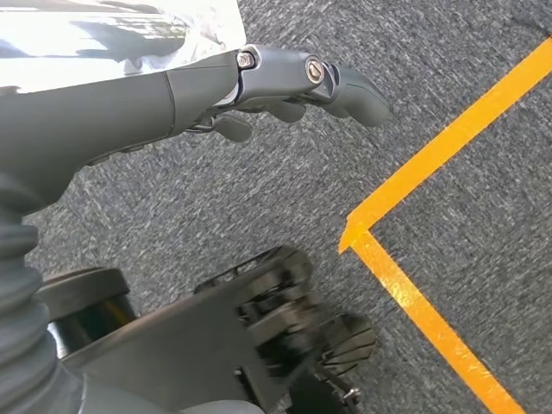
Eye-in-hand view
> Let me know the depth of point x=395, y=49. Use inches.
approx. 24.3 in
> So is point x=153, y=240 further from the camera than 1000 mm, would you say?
no
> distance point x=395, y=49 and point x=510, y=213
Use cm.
approx. 32.7 cm
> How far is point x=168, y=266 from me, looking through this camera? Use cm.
approx. 74.1 cm
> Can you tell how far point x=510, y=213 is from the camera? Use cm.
approx. 58.2 cm
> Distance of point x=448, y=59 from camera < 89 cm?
yes
